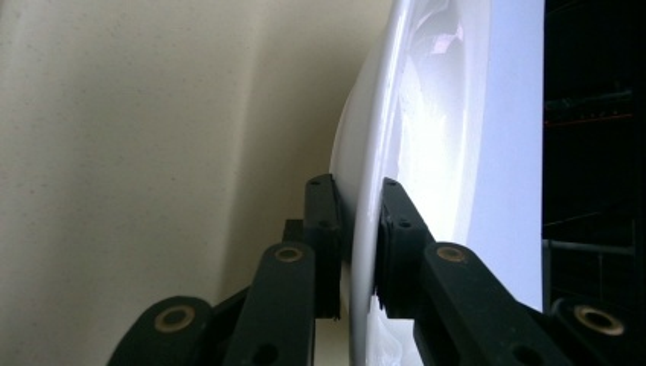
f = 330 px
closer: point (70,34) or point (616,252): Point (70,34).
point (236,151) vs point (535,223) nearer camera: Point (236,151).
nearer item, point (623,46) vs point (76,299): Point (76,299).
